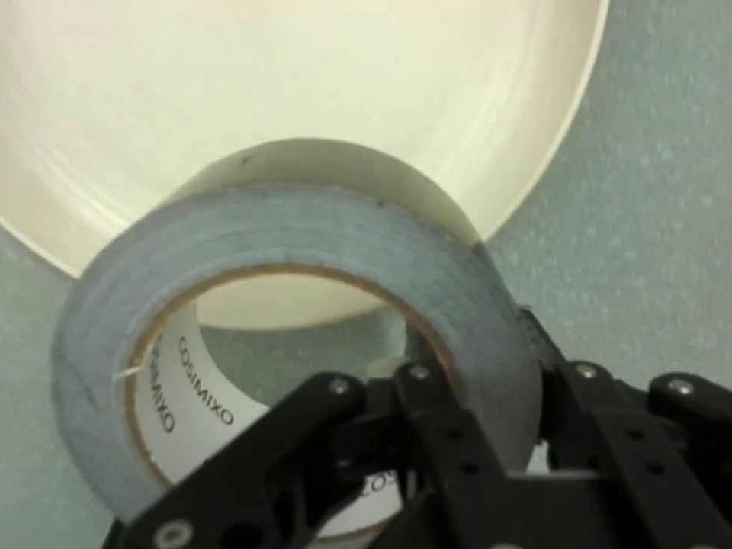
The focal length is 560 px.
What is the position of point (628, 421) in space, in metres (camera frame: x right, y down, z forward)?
(0.047, 0.027, 0.101)

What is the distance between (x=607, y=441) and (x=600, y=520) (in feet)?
0.046

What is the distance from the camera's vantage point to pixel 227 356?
11.43 inches

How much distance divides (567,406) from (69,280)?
237mm

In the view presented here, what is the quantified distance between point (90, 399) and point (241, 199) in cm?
6.2

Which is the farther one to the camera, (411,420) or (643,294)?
(643,294)

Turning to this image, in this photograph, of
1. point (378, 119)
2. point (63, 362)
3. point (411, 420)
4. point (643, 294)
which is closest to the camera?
point (411, 420)

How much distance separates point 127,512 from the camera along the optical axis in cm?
14.3

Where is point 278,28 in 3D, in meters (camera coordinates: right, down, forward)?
(-0.034, -0.095, 0.217)

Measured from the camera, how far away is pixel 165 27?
216mm

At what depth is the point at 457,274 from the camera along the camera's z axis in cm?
11.9

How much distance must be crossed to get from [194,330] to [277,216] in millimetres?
82

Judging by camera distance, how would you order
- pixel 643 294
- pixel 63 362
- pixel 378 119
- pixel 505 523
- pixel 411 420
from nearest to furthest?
1. pixel 505 523
2. pixel 411 420
3. pixel 63 362
4. pixel 378 119
5. pixel 643 294

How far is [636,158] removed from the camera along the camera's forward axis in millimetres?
245

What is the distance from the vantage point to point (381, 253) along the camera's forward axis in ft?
0.385

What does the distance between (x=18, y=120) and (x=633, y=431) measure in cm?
24.1

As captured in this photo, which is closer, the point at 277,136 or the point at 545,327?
the point at 277,136

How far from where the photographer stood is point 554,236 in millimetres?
262

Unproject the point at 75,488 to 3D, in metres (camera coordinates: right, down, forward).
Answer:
(-0.172, 0.126, 0.330)

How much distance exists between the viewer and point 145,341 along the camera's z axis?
0.128 metres

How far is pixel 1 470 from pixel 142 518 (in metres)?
0.305

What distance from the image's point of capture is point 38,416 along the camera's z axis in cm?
30.5

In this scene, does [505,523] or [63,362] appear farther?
[63,362]
